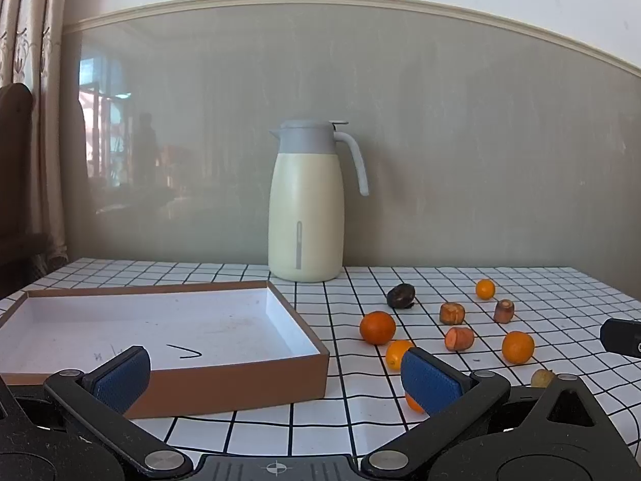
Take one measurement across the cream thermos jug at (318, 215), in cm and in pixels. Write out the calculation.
Physical size ≈ 26.7 cm
Endpoints: (317, 281), (320, 120)
Size in the image = √((320 − 317)² + (281 − 120)²) = 161 px
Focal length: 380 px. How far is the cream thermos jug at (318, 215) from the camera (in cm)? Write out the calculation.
Depth = focal length × physical size / size in the image = 380 × 26.7 / 161 = 63.0 cm
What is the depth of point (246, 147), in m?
0.739
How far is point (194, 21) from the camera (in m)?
0.681
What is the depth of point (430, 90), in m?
0.686
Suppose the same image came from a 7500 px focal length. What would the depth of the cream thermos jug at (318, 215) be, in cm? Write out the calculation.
Depth = focal length × physical size / size in the image = 7500 × 26.7 / 161 = 1243.8 cm
